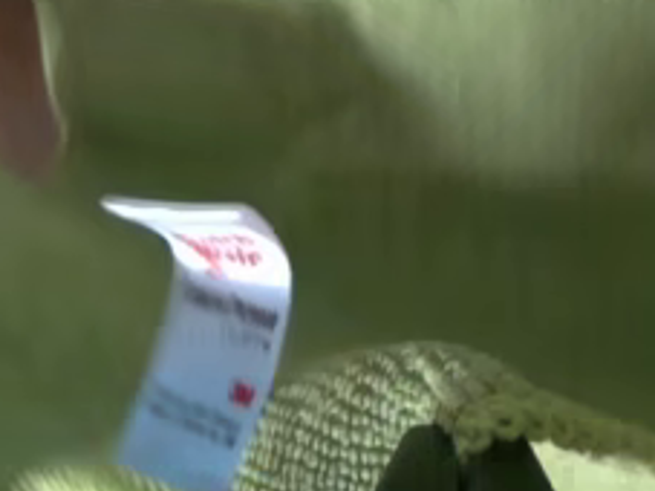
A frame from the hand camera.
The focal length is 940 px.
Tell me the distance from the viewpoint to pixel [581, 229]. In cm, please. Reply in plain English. Looking through the camera, pixel [581, 229] is about 15.5 cm away.
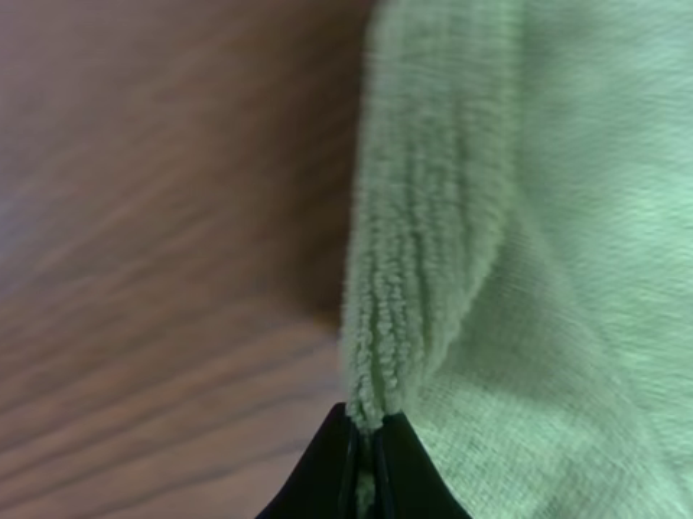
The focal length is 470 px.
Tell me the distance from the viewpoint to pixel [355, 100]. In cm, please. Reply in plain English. Looking through the camera, pixel [355, 100] is about 12.5 cm away.
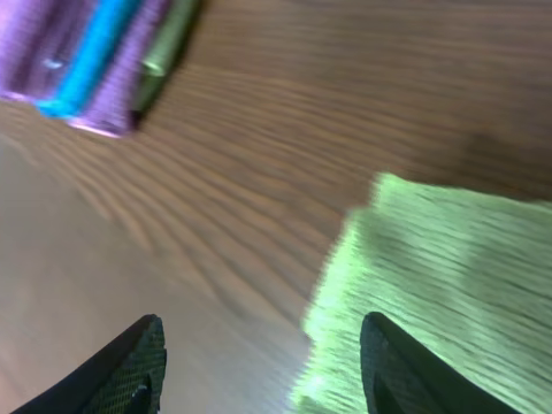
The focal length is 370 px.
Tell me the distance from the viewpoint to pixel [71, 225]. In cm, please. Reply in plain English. Looking through the camera, pixel [71, 225] is about 33.3 cm away.
